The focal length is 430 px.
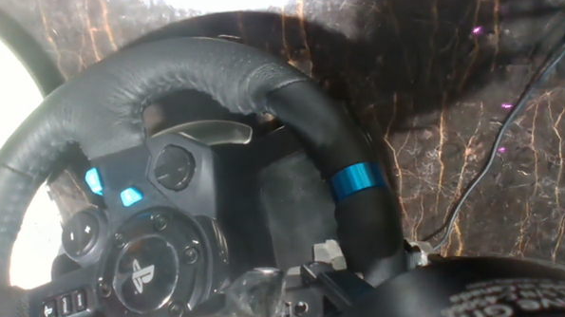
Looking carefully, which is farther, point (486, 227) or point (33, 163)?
point (486, 227)

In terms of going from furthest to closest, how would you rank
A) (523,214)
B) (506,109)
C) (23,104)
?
(523,214) → (506,109) → (23,104)

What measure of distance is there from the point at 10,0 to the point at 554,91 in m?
0.43

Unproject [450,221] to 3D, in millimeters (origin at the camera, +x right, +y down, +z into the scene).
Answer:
(167, 63, 423)

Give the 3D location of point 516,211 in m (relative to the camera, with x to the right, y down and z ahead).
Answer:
(0.229, 0.052, 0.417)

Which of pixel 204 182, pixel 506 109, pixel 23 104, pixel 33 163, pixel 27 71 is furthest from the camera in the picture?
pixel 506 109

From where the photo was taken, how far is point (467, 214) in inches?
16.51

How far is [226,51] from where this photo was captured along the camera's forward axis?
24.9 cm

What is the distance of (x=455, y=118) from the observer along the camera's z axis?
0.37m

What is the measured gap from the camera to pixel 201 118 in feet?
1.20

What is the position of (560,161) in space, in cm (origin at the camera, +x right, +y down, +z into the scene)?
(25.5, 0.3, 38.9)

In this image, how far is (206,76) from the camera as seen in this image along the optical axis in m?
0.25

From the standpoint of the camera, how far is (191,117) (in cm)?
36.5

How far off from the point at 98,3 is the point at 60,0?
28mm

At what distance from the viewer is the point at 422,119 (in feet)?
1.21

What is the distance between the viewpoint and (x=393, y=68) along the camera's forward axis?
348 millimetres

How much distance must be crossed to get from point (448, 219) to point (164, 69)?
1.012 feet

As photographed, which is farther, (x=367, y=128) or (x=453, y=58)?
(x=367, y=128)

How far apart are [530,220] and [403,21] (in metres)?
0.24

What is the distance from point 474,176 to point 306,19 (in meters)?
0.21

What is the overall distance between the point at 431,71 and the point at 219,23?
0.17 meters

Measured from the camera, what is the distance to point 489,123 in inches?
14.61

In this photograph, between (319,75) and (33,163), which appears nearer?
(33,163)
